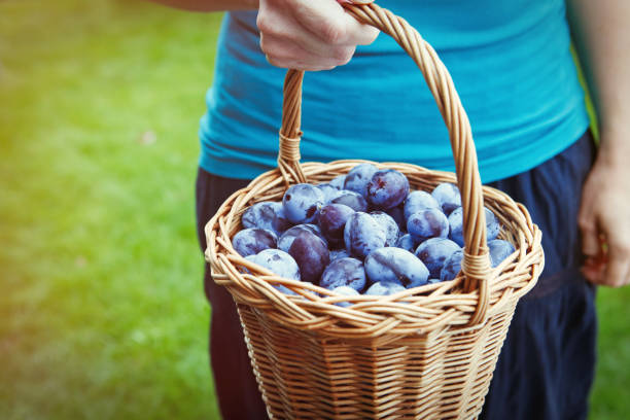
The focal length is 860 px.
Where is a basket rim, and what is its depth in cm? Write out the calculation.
Location: (368, 308)
Endpoints: (207, 258), (534, 280)
Size in pixels = √((534 − 207)² + (280 − 258)²) = 328 px
Physical size ≈ 24.5 cm
Distance from the camera = focal length × physical size ÷ size in pixels = 860 × 24.5 ÷ 328 = 64.2 cm
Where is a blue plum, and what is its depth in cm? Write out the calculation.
Location: (395, 267)
Endpoints: (365, 261), (428, 273)
Size in pixels = √((428 − 365)² + (273 − 261)²) = 64 px
Physical size ≈ 5.0 cm
Distance from the camera = focal length × physical size ÷ size in pixels = 860 × 5.0 ÷ 64 = 67.2 cm
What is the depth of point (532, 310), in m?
0.871
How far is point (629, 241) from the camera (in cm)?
86.5
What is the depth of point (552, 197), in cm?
87.7
